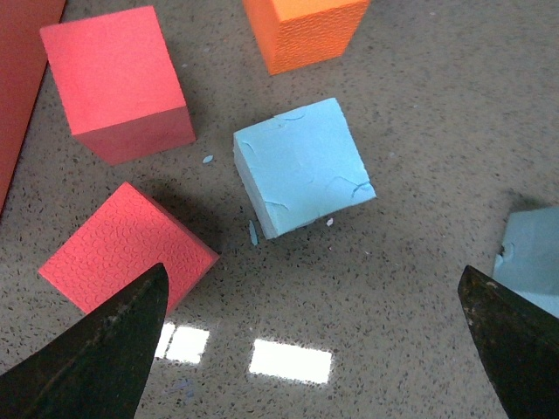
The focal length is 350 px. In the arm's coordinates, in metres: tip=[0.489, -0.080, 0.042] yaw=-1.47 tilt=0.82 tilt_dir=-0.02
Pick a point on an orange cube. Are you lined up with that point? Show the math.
Orange cube: pixel (301, 30)
Where the gripper would land if lowered vertically: (264, 300)
Error right in the image ≈ 0.012 m
Error up in the image ≈ 0.156 m
Image right, in the arm's axes = (cos(yaw), sin(yaw)) = (cos(-1.47), sin(-1.47)) = (0.101, -0.995)
Image up, in the arm's axes = (-sin(yaw), cos(yaw)) = (0.995, 0.101)
Move = error right · image right + error up · image up = 0.012 · (0.101, -0.995) + 0.156 · (0.995, 0.101) = (0.156, 0.004) m
Goal = tip + move = (0.489, -0.080) + (0.156, 0.004) = (0.645, -0.076) m
Distance to move = √(0.156² + 0.004²) = 0.156 m
Lined up (within 0.02 m)? 0.156 ≥ 0.02, so no
